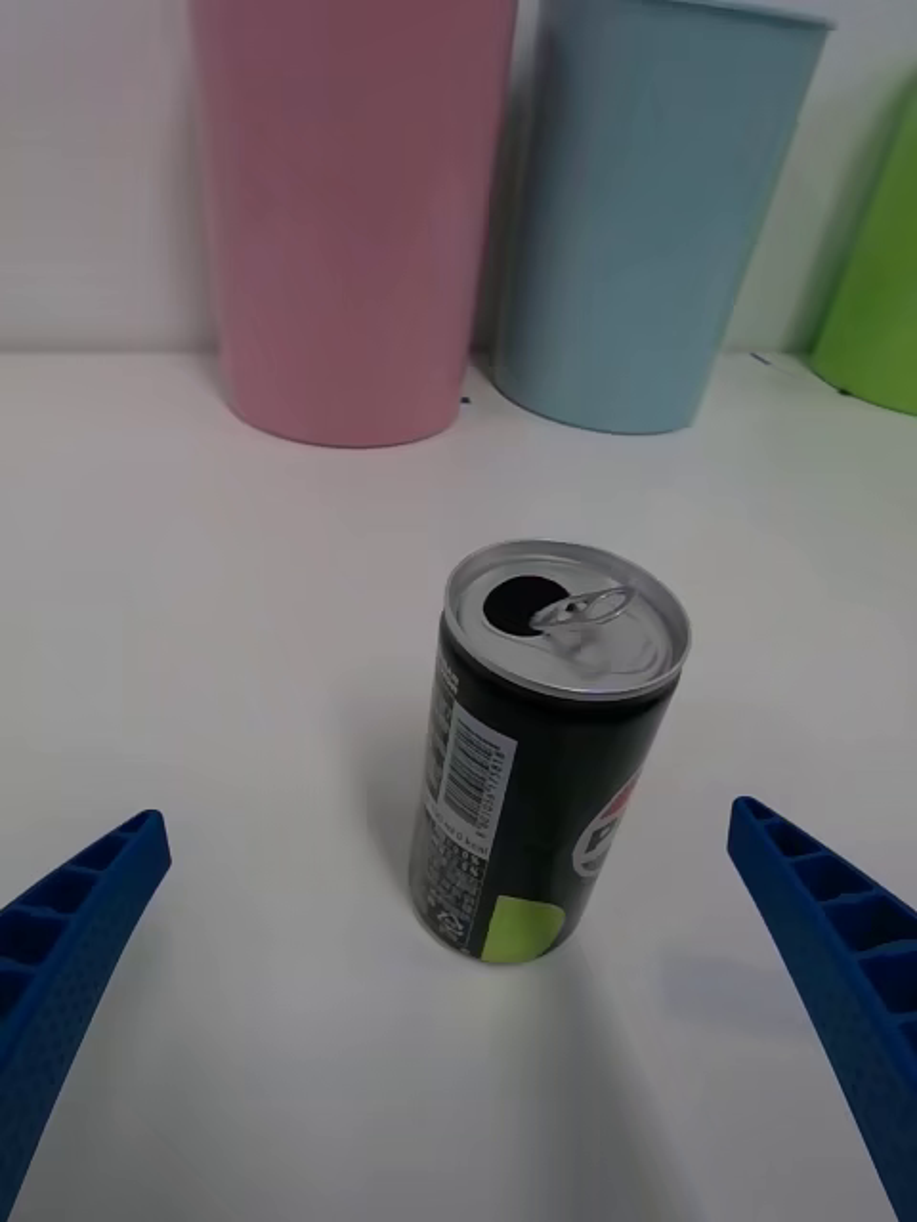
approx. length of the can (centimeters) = 11
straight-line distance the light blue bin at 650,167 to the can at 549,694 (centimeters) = 37
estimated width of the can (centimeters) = 5
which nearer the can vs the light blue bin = can
